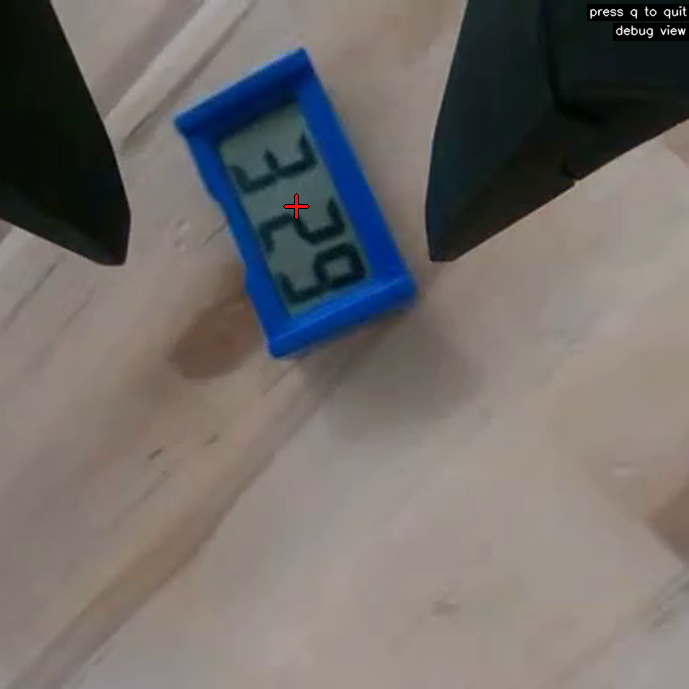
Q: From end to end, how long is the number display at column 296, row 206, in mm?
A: 62 mm
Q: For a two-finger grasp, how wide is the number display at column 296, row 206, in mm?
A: 33 mm
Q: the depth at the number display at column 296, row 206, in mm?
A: 141 mm
